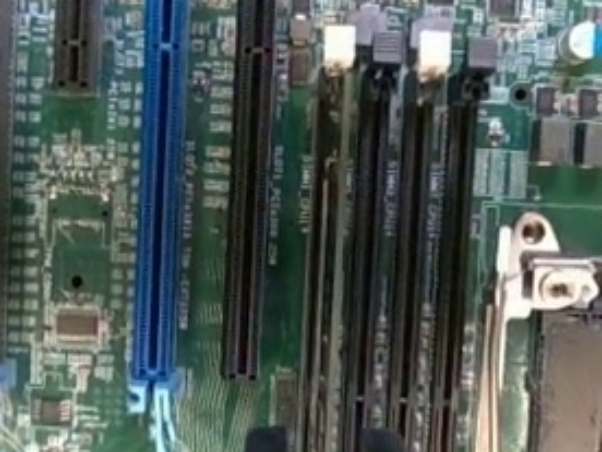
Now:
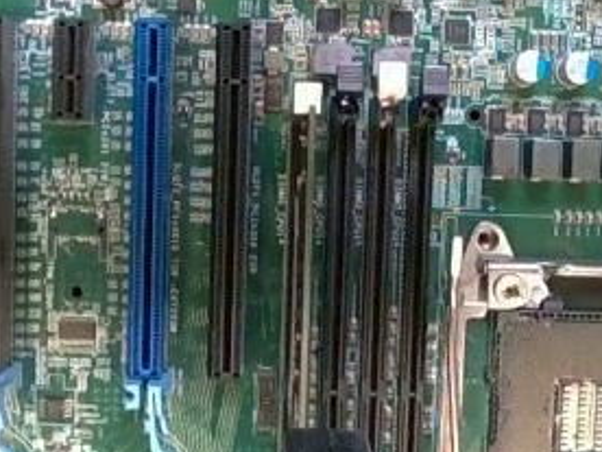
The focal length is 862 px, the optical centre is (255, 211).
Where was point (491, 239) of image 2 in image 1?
[537, 231]
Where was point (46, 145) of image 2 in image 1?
[47, 118]
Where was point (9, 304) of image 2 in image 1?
[2, 294]
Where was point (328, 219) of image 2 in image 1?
[357, 206]
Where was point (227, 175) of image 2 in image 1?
[247, 156]
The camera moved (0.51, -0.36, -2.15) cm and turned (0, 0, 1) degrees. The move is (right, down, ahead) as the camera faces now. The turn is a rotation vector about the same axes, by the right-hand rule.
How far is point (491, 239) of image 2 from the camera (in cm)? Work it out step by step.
Same point in image 1: (537, 231)
Lens distortion: small
Without the rotation = (537, 231) rotated by (0, 0, -1) degrees = (537, 226)
Shift in x = 537 - 491 = 46 px
Pixels from centre = 537 - 255 = 282 px
Depth = (focal length · move right - pixels from centre · move ahead) / shift = (862 · 0.51 - 282 · (-2.15)) / 46 = (439.62 - (-606.3)) / 46 = 1045.92 / 46 = 22.7 cm
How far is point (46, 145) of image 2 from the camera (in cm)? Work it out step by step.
Same point in image 1: (47, 118)
Lens distortion: small
Without the rotation = (47, 118) rotated by (0, 0, -1) degrees = (45, 122)
Shift in y = 122 - 145 = -23 px
Pixels from centre = 122 - 211 = -89 px
Depth = (focal length · move down - pixels from centre · move ahead) / shift = (862 · (-0.36) - (-89) · (-2.15)) / (-23) = (-310.32 - 191.35) / (-23) = -501.67 / (-23) = 21.8 cm
